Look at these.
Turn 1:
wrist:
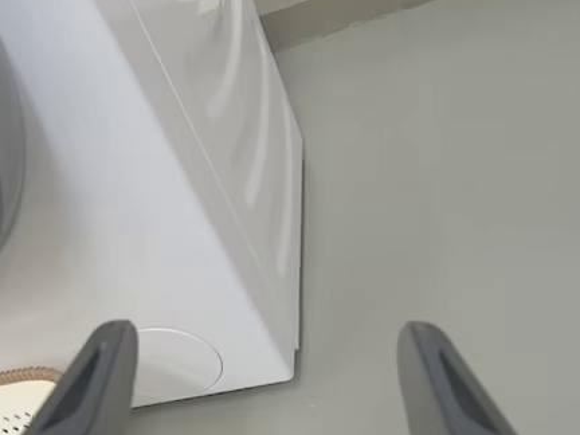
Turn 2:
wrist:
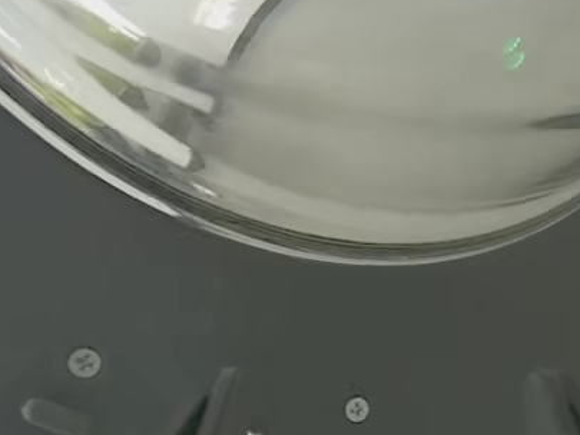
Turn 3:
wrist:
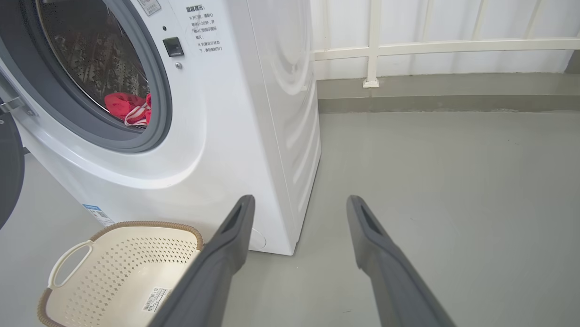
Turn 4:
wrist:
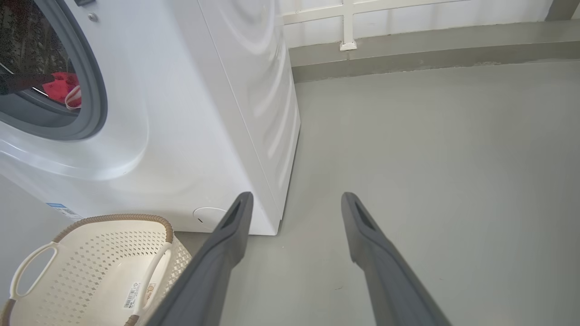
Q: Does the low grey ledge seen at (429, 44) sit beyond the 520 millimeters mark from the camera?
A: Yes.
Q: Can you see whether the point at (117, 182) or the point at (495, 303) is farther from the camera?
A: The point at (117, 182).
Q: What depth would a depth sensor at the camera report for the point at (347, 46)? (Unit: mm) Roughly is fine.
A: 915 millimeters.
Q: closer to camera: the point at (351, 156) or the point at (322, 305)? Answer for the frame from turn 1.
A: The point at (322, 305).
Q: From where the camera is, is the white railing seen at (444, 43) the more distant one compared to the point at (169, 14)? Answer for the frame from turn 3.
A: Yes.
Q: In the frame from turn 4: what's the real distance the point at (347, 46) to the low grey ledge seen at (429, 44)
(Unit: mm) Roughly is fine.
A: 318 millimeters.
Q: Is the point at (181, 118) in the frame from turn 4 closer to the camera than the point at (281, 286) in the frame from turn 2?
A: No.
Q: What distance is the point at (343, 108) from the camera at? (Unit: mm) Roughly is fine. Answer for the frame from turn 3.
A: 1024 millimeters.
